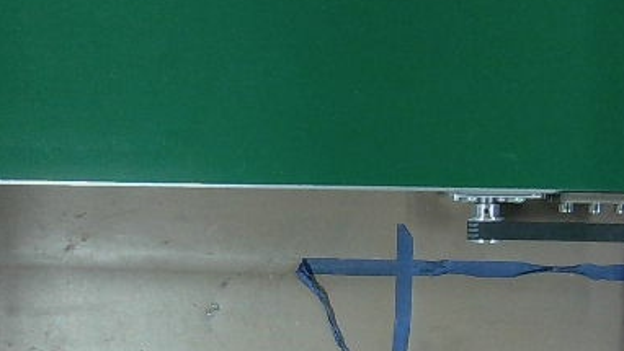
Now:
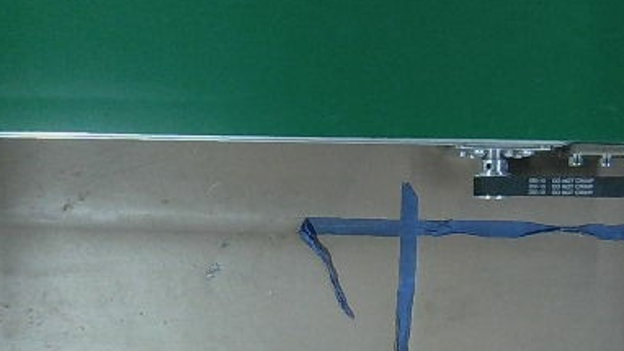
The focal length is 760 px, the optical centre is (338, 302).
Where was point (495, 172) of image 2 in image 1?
[489, 217]
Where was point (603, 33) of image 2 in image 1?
[593, 85]
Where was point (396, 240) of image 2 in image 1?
[391, 280]
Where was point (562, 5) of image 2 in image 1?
[553, 58]
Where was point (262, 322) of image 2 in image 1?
out of view
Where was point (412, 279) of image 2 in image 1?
[408, 319]
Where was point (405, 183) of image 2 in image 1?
[401, 224]
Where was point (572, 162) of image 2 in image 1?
[563, 209]
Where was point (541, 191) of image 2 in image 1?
[533, 236]
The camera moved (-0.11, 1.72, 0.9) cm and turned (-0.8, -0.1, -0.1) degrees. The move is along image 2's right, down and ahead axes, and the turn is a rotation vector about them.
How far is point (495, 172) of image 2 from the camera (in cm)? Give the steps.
Same point in image 1: (489, 217)
Lens distortion: small
Without the rotation = (489, 217) rotated by (0.8, 0.1, 0.1) degrees = (491, 206)
Disparity in y = 206 - 172 = 34 px
Pixels from centre = 206 - 302 = -96 px
Depth = (focal length * move down - pixels from centre * move ahead) / disparity = (760 * 1.72 - (-96) * 0.9) / 34 = (1307.2 - (-86.4)) / 34 = 1393.6 / 34 = 41.0 cm
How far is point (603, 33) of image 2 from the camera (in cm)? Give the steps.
Same point in image 1: (593, 85)
Lens distortion: small
Without the rotation = (593, 85) rotated by (0.8, 0.1, 0.1) degrees = (596, 74)
Disparity in y = 74 - 33 = 41 px
Pixels from centre = 74 - 302 = -228 px
Depth = (focal length * move down - pixels from centre * move ahead) / disparity = (760 * 1.72 - (-228) * 0.9) / 41 = (1307.2 - (-205.2)) / 41 = 1512.4 / 41 = 36.9 cm
